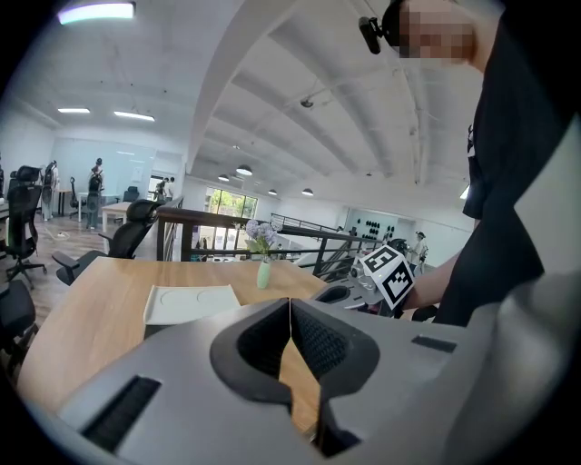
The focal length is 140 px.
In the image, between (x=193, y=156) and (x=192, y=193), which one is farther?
(x=192, y=193)

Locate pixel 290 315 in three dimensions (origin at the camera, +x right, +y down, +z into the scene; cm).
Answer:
(0.0, 6.7, 9.9)

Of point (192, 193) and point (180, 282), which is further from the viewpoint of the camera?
point (192, 193)

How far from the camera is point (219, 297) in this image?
0.36m

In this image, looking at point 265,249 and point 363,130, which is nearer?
point 265,249

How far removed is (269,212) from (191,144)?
4194 mm

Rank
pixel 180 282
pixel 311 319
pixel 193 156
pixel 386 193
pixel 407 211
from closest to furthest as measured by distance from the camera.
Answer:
pixel 311 319, pixel 180 282, pixel 193 156, pixel 407 211, pixel 386 193

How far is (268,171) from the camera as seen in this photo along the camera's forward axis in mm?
5967

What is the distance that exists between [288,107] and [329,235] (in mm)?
3320

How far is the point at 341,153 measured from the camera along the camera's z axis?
4240mm

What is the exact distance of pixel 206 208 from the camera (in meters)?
5.37

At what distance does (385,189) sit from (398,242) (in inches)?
184.50

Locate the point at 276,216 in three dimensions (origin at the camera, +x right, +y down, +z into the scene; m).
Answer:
(-0.640, -0.723, 6.208)

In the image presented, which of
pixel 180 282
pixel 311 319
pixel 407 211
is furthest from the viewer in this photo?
pixel 407 211

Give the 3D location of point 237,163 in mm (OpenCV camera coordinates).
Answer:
(-2387, -3131, 5567)

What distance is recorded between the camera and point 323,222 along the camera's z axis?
6.01 metres

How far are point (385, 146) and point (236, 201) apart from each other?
5.77 meters

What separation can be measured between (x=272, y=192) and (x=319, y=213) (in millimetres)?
2293

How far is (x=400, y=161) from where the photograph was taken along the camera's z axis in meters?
3.35

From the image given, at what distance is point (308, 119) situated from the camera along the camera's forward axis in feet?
9.82

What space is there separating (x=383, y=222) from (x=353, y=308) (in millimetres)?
6384

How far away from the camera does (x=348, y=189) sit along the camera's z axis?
5450mm

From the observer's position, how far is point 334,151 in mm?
4072
